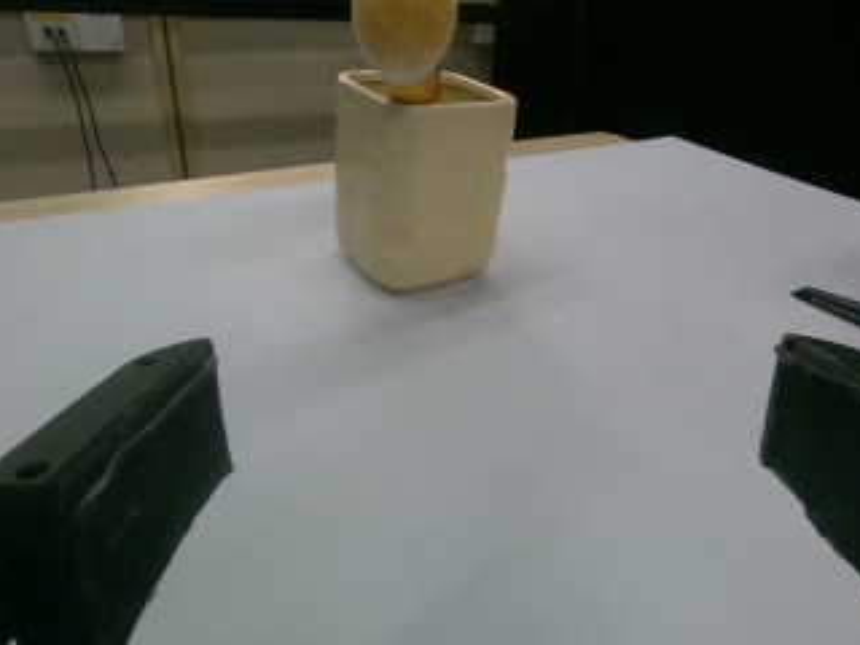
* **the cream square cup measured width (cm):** 9.6
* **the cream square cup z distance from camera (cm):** 29.1
